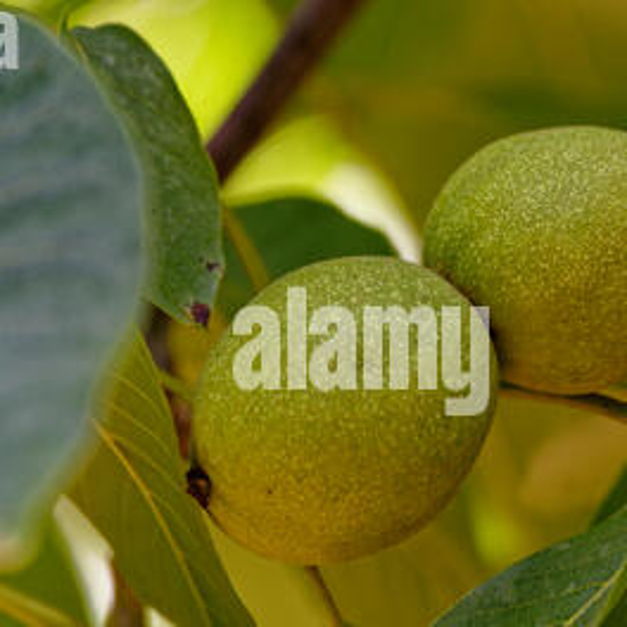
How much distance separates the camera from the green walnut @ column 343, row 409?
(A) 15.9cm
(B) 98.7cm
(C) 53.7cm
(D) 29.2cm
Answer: (D)
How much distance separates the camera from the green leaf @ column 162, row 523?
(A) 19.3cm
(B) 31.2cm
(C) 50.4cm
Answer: (B)
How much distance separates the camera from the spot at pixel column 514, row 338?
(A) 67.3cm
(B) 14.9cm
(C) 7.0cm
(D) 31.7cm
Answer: (D)
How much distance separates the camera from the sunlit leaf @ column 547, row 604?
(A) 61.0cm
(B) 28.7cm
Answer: (B)
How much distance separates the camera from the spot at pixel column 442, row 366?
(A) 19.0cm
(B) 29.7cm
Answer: (B)
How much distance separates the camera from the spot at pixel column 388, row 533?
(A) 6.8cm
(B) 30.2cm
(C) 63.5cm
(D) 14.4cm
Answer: (B)
